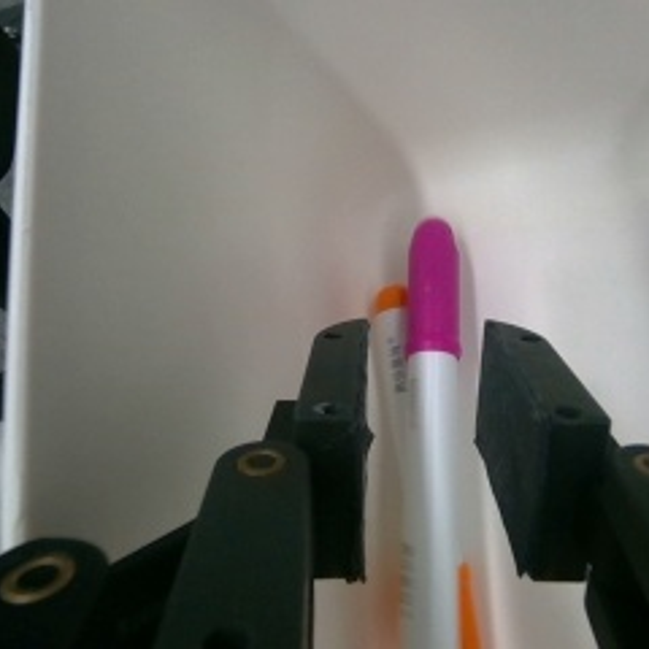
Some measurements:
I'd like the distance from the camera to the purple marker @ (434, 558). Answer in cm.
15.5 cm.
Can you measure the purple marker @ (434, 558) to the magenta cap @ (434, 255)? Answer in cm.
9.0 cm.
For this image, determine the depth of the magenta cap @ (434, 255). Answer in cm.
18.7 cm.
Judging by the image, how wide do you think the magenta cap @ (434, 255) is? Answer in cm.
1.5 cm.
